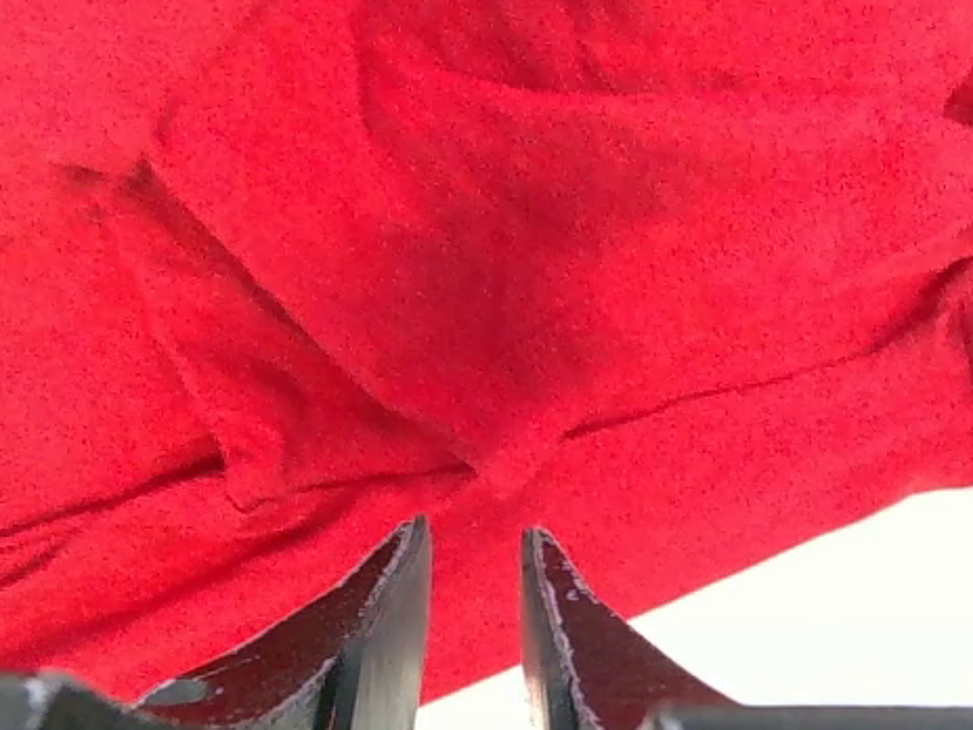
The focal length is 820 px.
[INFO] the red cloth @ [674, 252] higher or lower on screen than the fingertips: Higher
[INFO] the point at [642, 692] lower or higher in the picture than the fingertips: Lower
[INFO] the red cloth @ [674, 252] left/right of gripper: Right
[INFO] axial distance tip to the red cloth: 77 millimetres
